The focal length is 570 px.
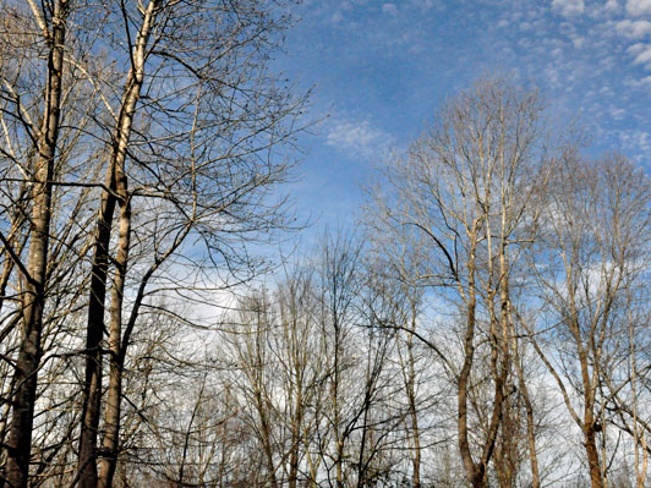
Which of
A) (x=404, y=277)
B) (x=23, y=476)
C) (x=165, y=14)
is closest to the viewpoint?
(x=23, y=476)

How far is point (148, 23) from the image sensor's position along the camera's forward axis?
5.63m

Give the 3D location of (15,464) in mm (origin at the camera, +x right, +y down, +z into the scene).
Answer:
(-2112, 1500, 3833)

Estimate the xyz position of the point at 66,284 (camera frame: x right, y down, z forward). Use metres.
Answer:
(-3.53, 0.55, 7.68)

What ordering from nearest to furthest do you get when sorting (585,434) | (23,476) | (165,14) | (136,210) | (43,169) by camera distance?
(23,476)
(43,169)
(165,14)
(136,210)
(585,434)

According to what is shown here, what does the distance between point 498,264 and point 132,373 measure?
954 centimetres

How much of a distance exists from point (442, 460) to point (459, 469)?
532cm

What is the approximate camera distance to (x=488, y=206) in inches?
480

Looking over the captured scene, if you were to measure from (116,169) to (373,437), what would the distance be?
14.5m

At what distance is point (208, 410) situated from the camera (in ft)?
50.7

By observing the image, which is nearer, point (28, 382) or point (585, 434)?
point (28, 382)

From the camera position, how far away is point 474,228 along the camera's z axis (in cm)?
1220

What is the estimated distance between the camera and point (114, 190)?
5.27 meters

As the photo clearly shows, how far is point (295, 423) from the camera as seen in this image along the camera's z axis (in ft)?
42.5

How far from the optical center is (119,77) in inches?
217

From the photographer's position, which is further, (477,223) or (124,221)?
(477,223)

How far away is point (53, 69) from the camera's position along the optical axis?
188 inches

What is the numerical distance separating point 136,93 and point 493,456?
47.5 feet

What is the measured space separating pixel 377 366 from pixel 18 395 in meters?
4.50

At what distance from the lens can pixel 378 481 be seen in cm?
865

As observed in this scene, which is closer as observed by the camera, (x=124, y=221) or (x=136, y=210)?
(x=124, y=221)

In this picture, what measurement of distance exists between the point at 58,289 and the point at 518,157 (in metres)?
9.42

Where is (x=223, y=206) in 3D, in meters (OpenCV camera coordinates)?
(-0.93, -0.35, 5.19)
